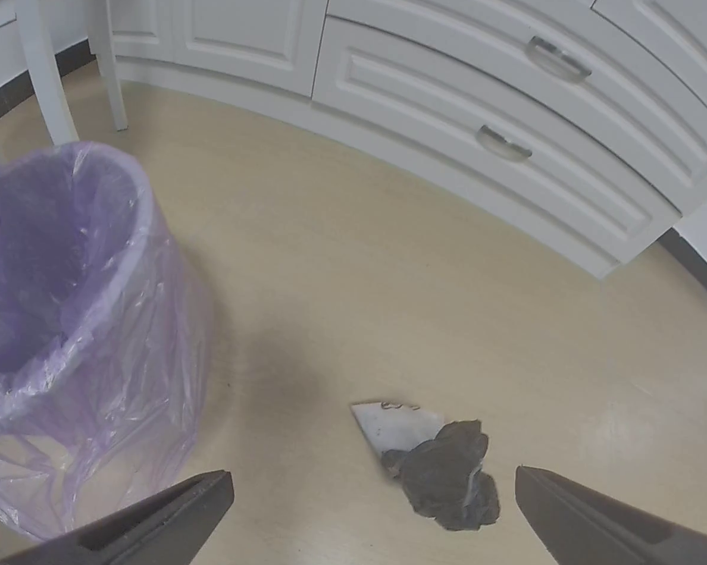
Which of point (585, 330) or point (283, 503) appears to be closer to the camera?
point (283, 503)

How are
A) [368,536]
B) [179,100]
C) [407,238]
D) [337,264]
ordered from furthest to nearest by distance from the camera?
1. [179,100]
2. [407,238]
3. [337,264]
4. [368,536]

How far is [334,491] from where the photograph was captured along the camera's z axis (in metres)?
0.302

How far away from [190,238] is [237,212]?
93mm

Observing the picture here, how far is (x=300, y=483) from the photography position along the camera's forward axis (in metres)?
0.301

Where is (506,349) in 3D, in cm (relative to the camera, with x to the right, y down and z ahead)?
(25.4, 10.7, 46.7)

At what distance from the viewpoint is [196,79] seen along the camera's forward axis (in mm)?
679

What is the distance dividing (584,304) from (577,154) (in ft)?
1.061

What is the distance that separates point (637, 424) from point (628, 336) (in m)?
0.224

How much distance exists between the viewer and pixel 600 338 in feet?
1.769

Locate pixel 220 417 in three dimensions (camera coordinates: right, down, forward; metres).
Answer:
(-0.158, 0.155, 0.325)

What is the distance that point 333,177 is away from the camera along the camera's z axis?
617mm

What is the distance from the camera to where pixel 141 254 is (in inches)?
6.04

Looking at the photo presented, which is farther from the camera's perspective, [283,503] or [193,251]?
[193,251]

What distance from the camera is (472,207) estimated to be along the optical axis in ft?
2.183

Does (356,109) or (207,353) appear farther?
(356,109)

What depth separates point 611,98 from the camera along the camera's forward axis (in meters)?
0.378

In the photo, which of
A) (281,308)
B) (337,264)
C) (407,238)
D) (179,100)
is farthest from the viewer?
(179,100)

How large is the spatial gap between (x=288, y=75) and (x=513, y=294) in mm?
646

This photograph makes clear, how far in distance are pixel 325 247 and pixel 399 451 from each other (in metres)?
0.332

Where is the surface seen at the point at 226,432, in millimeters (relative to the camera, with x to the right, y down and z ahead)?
(-150, 170, 317)

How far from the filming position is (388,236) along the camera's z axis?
0.551 metres

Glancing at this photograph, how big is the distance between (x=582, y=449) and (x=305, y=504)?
17.74 inches
